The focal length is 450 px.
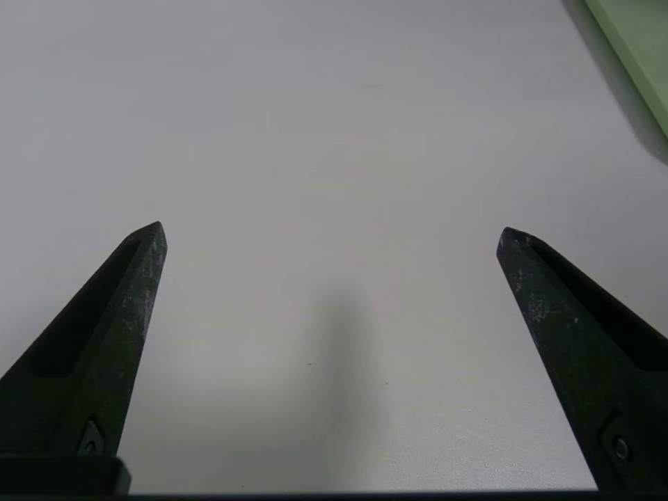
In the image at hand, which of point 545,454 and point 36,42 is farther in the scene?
point 36,42

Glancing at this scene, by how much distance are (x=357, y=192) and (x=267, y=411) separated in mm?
118

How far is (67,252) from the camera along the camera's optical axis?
0.720 ft

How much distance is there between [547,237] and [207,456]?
184 millimetres

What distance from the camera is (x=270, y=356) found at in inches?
7.65

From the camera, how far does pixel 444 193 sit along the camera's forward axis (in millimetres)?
238

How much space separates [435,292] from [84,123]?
9.01 inches

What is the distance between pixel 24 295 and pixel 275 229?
0.419ft

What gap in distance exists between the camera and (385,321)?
0.666ft

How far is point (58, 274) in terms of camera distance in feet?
0.699

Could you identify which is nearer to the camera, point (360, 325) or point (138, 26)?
point (360, 325)

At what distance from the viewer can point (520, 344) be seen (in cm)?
19.9

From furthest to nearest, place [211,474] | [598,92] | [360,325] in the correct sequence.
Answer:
1. [598,92]
2. [360,325]
3. [211,474]

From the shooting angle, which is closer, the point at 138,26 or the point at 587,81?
the point at 587,81

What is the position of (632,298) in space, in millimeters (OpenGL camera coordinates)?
(133, -22, -209)

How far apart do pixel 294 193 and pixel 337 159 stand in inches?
1.28

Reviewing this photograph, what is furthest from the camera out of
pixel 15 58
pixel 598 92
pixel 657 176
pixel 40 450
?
pixel 15 58

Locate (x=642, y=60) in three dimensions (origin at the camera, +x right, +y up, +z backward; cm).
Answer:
(18.5, 11.4, -28.3)

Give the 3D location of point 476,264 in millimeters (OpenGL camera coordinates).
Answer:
(67, -7, -217)

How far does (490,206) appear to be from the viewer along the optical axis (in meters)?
0.234

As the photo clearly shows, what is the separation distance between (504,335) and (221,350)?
0.407 feet

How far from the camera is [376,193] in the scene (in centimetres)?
23.8

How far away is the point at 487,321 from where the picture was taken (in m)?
0.203
